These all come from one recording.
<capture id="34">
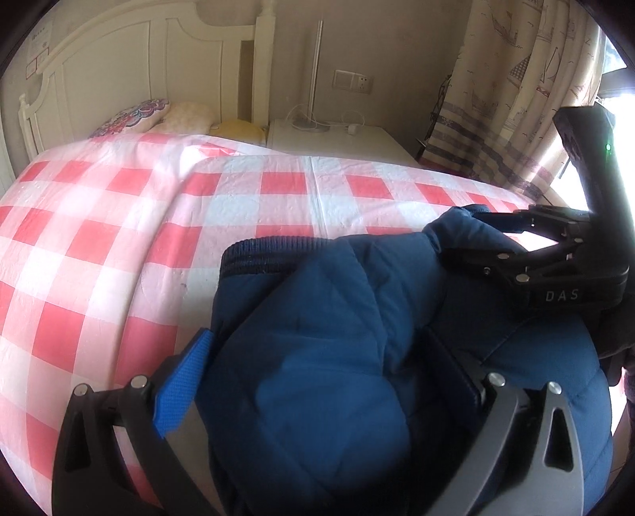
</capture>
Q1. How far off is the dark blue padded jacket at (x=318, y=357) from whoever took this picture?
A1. 85 mm

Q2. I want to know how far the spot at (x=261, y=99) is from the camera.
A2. 797 mm

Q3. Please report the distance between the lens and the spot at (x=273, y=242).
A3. 130 mm

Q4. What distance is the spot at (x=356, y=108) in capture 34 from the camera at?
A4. 909 mm

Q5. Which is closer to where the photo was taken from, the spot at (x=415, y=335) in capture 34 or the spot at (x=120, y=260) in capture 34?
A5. the spot at (x=415, y=335) in capture 34

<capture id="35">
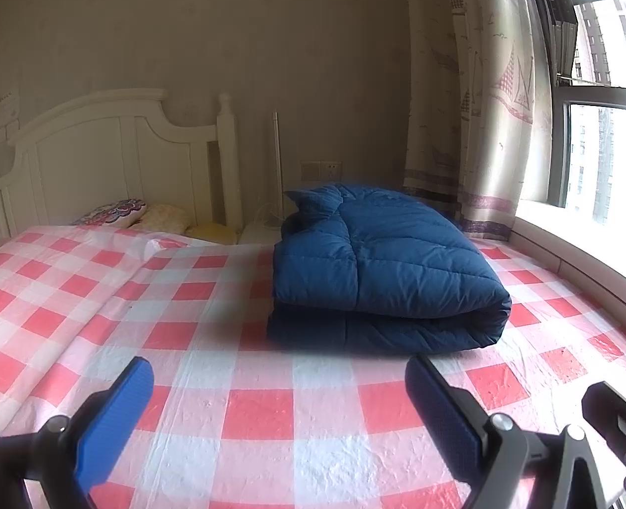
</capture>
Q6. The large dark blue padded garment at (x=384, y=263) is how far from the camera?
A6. 282 mm

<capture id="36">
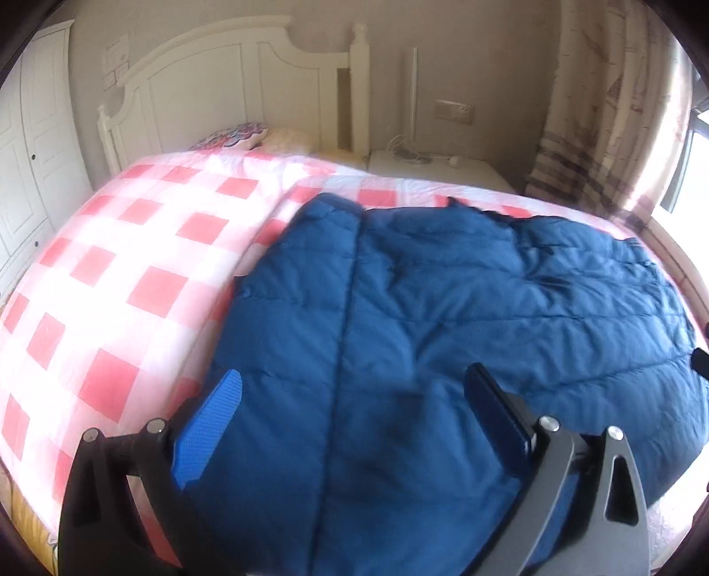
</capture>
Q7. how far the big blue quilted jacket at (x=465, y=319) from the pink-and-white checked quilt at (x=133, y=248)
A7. 351 mm

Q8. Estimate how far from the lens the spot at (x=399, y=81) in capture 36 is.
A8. 816 mm

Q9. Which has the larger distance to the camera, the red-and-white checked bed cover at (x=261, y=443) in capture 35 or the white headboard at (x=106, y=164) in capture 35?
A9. the white headboard

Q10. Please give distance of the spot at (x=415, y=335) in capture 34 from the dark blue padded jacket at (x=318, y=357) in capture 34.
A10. 49 mm

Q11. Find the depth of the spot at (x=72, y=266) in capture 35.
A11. 431 mm

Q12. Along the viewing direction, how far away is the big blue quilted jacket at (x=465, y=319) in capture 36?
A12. 167 mm

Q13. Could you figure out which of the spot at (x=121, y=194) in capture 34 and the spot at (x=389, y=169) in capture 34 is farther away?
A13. the spot at (x=389, y=169) in capture 34

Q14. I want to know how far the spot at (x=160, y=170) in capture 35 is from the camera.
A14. 1154 mm

